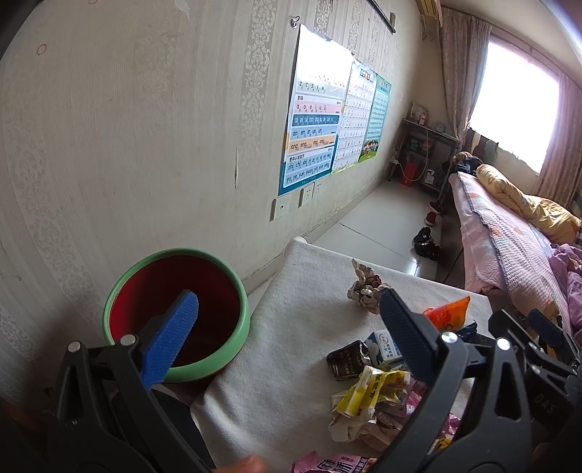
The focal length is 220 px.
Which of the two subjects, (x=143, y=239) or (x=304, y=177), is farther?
(x=304, y=177)

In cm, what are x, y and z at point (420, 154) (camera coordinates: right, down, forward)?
(150.1, -84.8, 216.0)

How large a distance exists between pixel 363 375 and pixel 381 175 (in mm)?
2182

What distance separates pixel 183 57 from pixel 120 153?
216 millimetres

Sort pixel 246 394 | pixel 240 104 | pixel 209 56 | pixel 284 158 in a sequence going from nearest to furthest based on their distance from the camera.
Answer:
1. pixel 246 394
2. pixel 209 56
3. pixel 240 104
4. pixel 284 158

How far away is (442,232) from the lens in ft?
4.578

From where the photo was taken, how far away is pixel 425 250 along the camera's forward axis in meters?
1.242

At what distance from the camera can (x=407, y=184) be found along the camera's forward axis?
226.1 cm

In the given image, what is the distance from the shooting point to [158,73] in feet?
0.906

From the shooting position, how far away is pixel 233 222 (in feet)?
2.154

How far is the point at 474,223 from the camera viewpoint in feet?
2.495

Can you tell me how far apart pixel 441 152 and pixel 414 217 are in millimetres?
1103

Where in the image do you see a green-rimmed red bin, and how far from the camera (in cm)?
(209, 303), 42.3 cm

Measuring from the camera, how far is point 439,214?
1760 mm

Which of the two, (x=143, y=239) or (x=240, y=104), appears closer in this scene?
(x=143, y=239)

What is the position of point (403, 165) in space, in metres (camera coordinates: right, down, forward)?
(1.292, -0.716, 2.249)

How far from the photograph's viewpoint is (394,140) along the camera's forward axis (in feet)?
6.758

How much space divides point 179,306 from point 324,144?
3.003 feet
